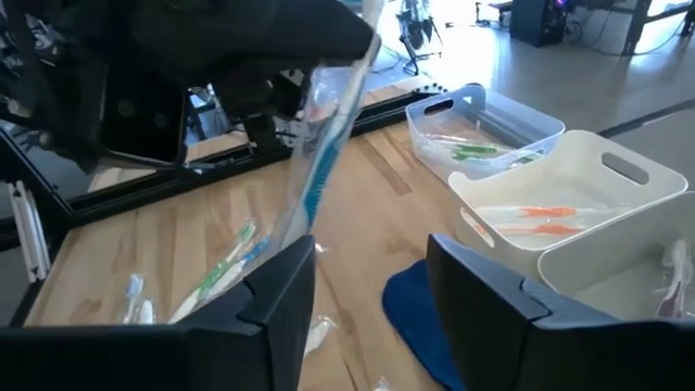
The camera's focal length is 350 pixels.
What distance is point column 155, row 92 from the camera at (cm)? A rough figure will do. 16
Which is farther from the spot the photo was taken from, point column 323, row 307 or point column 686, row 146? point column 686, row 146
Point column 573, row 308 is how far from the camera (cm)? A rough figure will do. 6
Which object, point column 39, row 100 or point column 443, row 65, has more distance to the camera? point column 443, row 65
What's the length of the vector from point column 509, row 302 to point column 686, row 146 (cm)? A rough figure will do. 237
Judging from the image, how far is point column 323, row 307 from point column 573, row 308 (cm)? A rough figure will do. 35
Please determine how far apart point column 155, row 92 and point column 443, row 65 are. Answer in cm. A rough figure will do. 325
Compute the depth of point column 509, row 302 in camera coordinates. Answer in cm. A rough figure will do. 6
